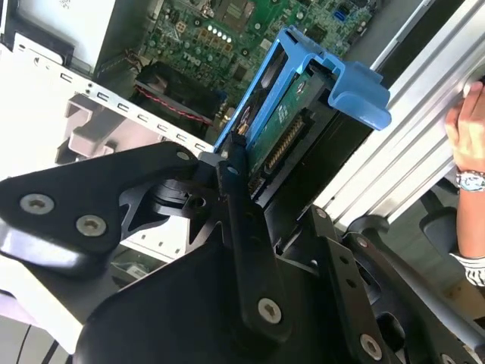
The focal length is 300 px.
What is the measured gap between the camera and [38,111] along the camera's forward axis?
0.499 metres

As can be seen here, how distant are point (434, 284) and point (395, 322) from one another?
2.349 metres

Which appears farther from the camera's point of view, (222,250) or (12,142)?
(12,142)

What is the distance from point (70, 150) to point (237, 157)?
0.477m

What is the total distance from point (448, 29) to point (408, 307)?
467 mm

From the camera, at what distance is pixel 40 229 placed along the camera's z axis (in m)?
0.061

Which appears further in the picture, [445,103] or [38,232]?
[445,103]

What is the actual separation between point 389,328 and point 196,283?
0.219ft

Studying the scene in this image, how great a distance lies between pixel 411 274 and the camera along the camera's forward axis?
51.9cm

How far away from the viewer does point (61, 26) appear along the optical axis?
28.2 cm

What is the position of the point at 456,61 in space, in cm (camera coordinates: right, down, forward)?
(31.5, -17.3, 43.4)

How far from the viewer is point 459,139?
455 millimetres

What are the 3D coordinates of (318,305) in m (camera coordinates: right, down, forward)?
(0.021, 0.033, 0.080)

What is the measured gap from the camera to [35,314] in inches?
2.55

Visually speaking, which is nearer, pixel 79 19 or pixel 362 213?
pixel 79 19

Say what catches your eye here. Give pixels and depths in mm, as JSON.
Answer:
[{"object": "disk", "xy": [292, 114], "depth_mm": 116}, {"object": "wristwatch", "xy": [470, 180], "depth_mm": 500}]

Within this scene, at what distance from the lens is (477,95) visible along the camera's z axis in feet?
1.384

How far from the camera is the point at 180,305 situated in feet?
0.208
